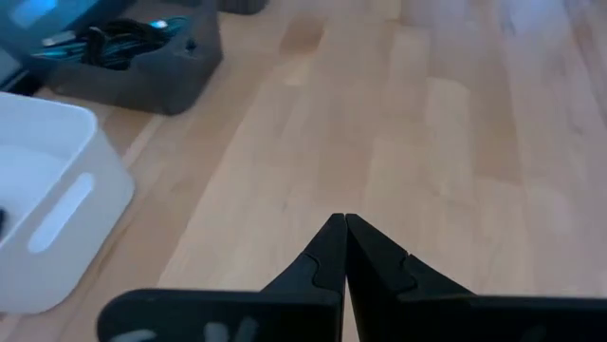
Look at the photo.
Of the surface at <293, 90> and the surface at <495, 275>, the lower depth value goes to the surface at <495, 275>.
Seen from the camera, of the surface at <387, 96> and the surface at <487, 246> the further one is the surface at <387, 96>.
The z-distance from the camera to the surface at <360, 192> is 288 millimetres.
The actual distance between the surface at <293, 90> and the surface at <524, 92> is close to 283 millimetres.
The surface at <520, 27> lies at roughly 451 millimetres from the camera.
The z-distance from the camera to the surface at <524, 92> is 373 millimetres.
